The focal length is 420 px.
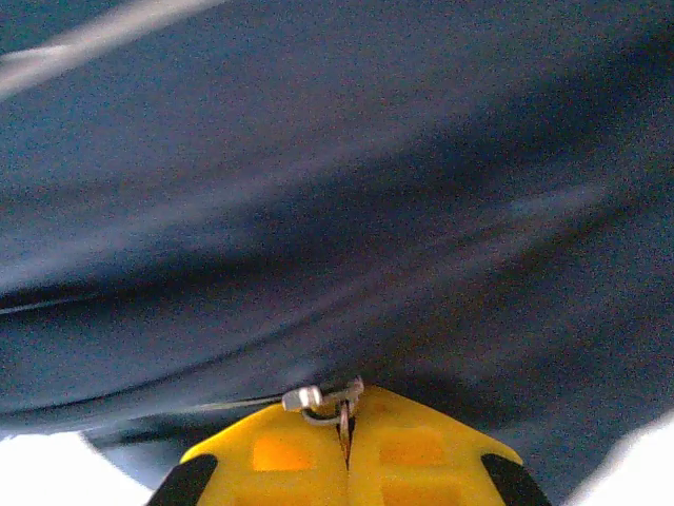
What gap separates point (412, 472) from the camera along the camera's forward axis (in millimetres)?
58

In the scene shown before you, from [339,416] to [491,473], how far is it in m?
0.03

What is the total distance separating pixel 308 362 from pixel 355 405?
0.01 meters

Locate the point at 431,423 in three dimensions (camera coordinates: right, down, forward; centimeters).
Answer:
(1.6, 2.9, 7.2)

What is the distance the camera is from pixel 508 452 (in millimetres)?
63

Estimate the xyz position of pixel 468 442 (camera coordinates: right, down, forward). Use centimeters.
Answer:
(2.1, 2.9, 6.6)

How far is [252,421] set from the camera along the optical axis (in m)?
0.07

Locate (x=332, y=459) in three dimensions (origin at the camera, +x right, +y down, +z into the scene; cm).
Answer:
(-0.1, 3.0, 6.2)

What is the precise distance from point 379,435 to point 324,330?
25mm

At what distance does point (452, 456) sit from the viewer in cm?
6.3

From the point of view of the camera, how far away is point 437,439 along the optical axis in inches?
2.70

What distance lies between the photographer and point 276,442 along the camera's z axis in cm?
7.0

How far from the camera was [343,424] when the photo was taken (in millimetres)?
72

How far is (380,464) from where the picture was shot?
0.06 m

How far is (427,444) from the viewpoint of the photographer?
69mm
